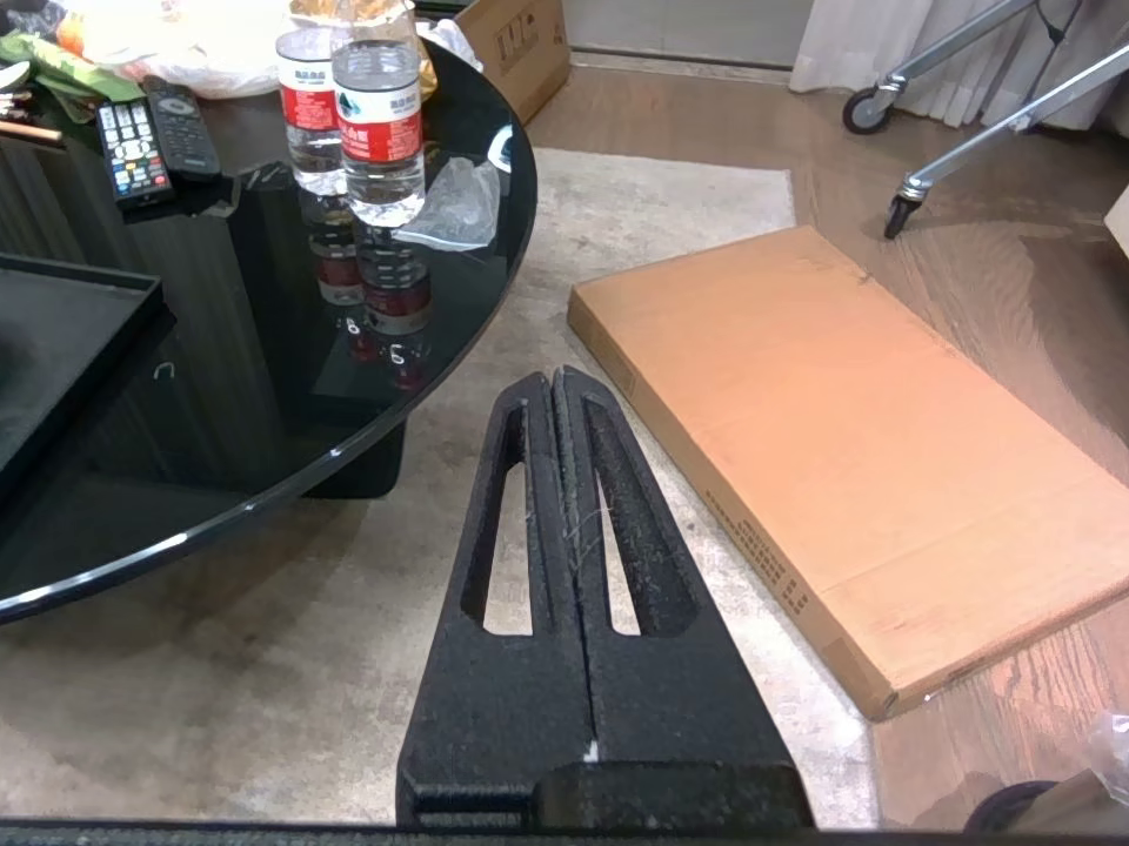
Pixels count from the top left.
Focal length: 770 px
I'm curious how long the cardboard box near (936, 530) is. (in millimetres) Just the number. 719
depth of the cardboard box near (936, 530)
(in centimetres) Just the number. 91.3
